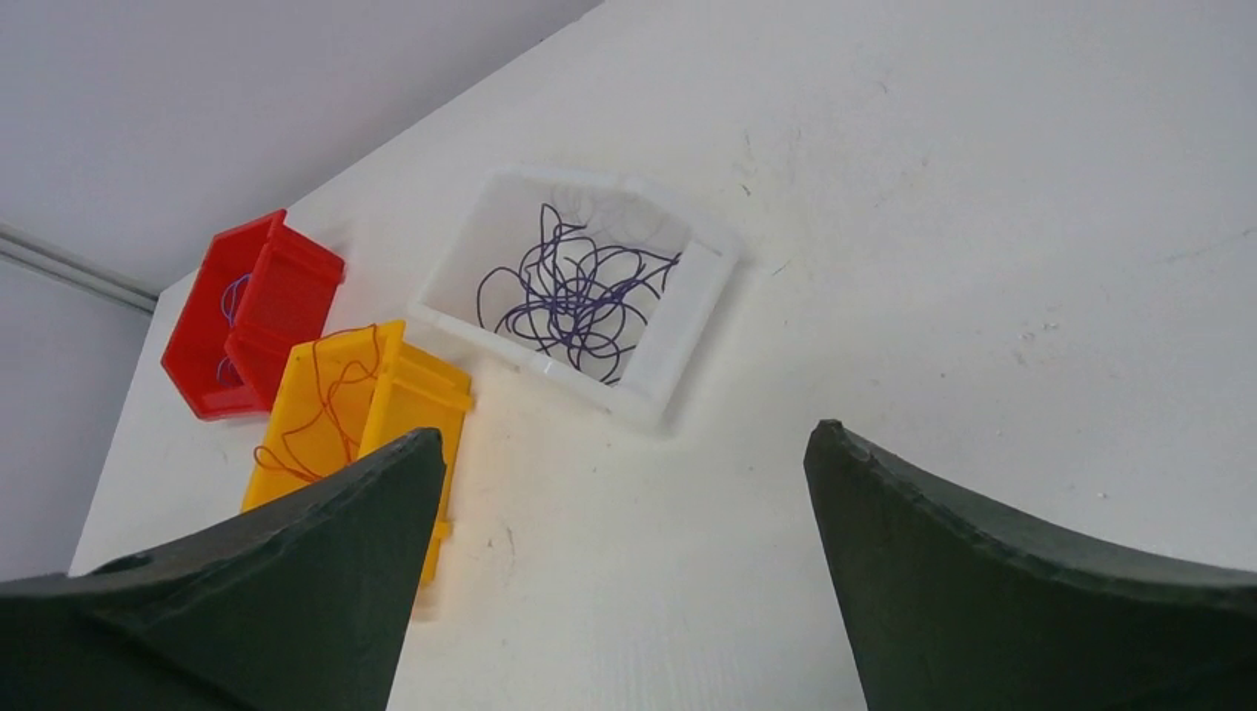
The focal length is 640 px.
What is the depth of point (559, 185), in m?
0.39
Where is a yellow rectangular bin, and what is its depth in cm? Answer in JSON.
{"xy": [381, 378], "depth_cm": 40.0}
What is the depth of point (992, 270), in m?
0.31
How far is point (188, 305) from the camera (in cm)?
60.5
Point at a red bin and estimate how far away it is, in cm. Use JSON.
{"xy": [269, 277], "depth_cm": 56.0}
